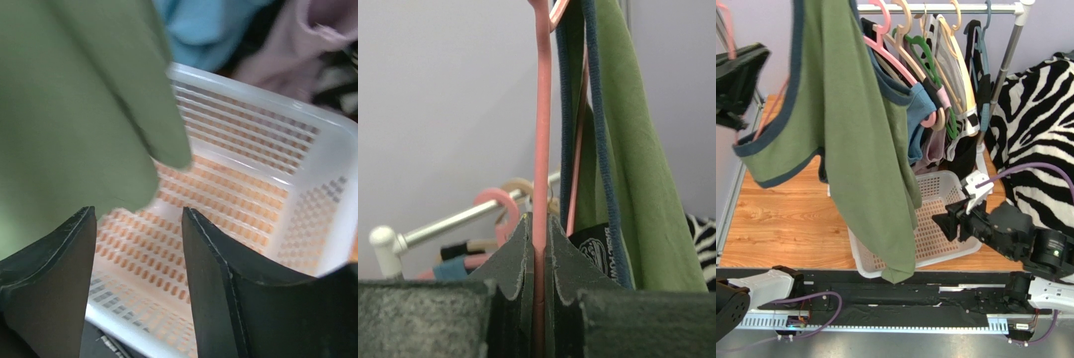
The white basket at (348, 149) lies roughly 10.1 inches from the fingertips.
